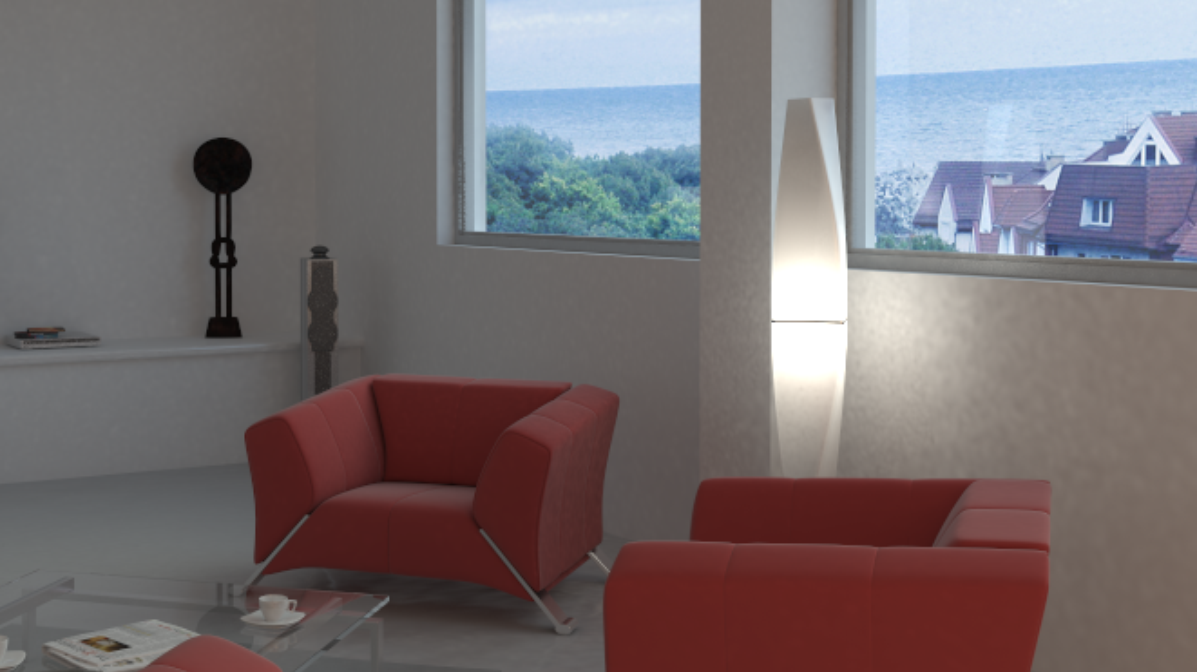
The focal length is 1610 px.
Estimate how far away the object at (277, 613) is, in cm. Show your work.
Edge pixels: (243, 615), (303, 618)
Real span ≈ 16.4 cm
Span in the image = √((303 − 243)² + (618 − 615)²) = 60 px
Depth = focal length × real span ÷ span in the image = 1610 × 16.4 ÷ 60 = 440.1 cm
